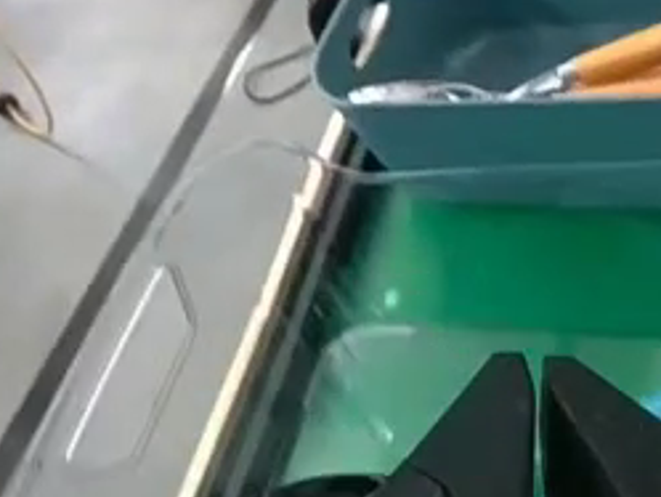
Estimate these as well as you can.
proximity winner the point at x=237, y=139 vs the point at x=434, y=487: the point at x=434, y=487
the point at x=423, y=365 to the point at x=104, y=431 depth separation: 6.3 cm
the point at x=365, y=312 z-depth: 37.8 cm
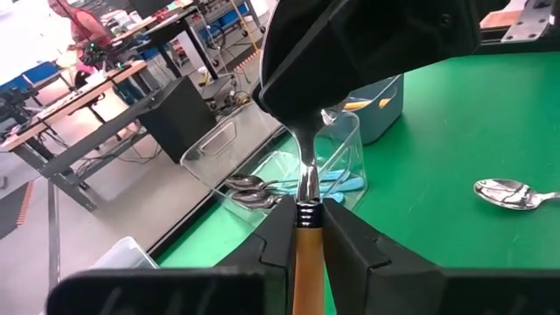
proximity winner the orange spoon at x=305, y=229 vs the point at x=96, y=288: the point at x=96, y=288
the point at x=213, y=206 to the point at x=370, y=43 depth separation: 39.9 cm
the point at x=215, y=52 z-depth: 352.3 cm
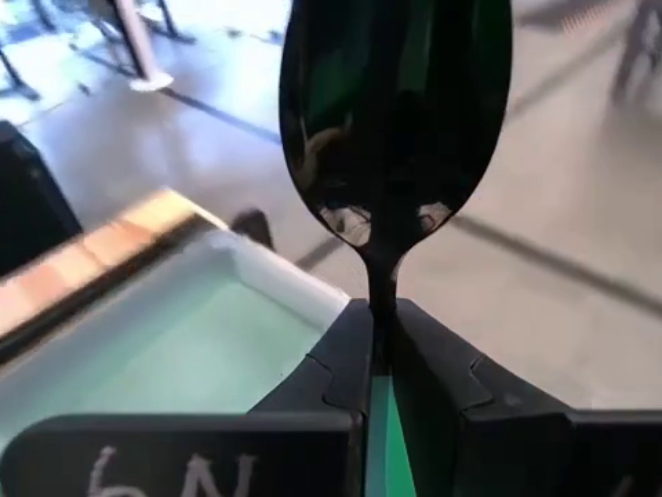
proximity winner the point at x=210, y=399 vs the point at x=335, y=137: the point at x=335, y=137
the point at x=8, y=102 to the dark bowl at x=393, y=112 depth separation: 314.8 cm
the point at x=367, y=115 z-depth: 8.4 cm
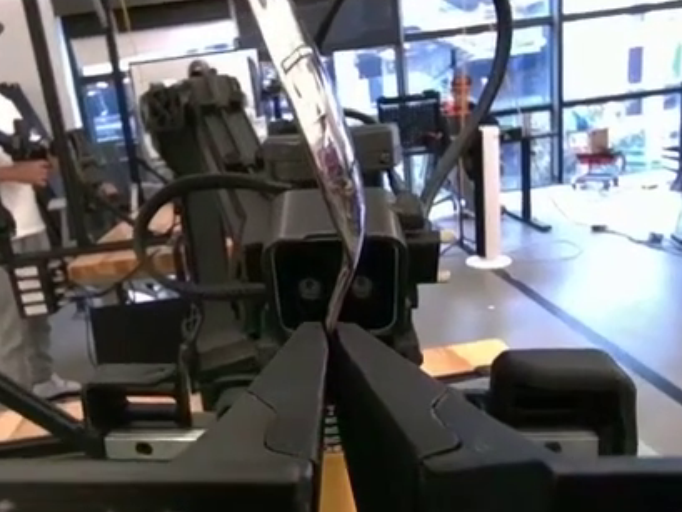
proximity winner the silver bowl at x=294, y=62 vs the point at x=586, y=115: the silver bowl at x=294, y=62
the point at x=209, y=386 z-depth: 54.5 cm
